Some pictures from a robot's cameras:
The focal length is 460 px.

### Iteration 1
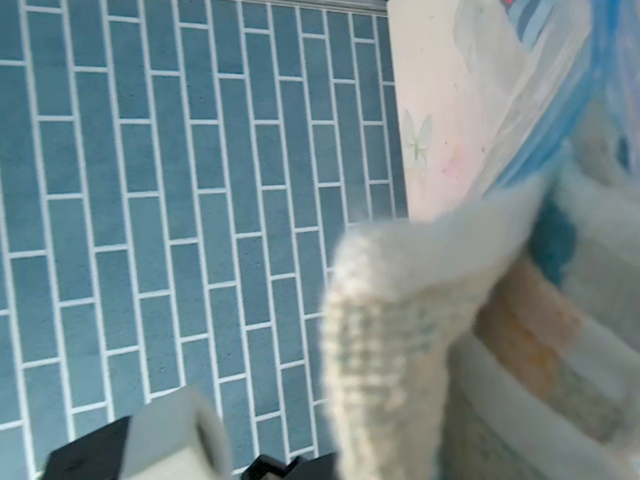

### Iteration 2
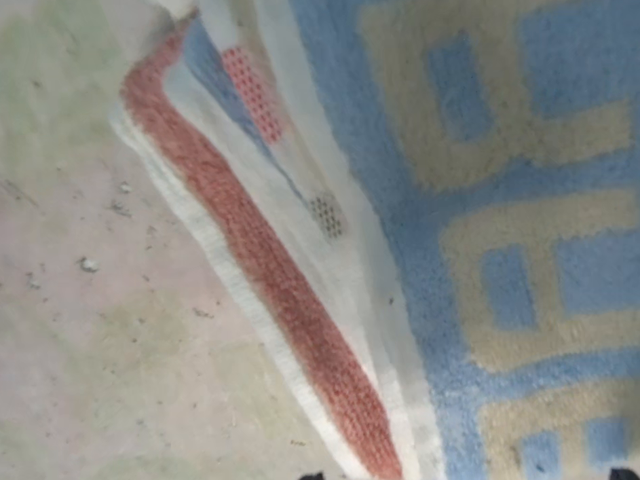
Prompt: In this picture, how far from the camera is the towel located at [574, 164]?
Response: I'd say 8.7 cm.

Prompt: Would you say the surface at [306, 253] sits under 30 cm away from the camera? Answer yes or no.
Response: yes

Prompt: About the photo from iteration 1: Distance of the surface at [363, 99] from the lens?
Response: About 75.4 cm from the camera.


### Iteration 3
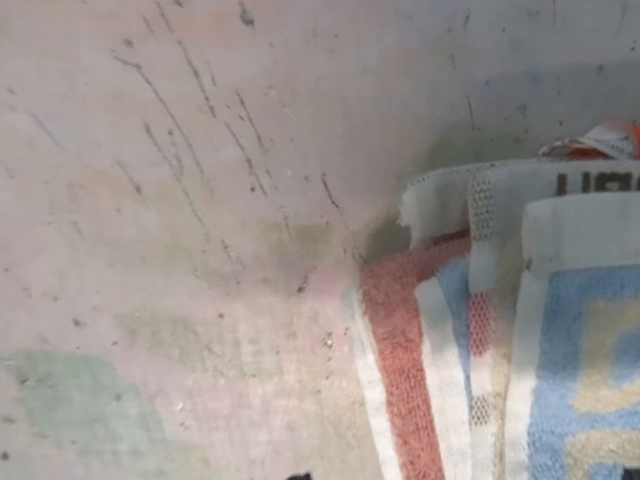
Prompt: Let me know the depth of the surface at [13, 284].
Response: The depth is 15.3 cm.

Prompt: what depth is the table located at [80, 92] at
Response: That's 13.5 cm.

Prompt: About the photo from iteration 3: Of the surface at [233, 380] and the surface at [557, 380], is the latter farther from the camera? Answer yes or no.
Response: no

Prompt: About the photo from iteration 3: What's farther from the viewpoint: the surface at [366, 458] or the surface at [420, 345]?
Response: The surface at [366, 458], by depth.

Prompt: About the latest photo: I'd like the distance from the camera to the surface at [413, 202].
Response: That's 12.1 cm.

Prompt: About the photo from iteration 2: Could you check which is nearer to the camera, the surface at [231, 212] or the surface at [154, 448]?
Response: I'd say the surface at [231, 212].

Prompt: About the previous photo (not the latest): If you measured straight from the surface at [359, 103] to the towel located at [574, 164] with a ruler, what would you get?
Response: That's roughly 4.7 cm.

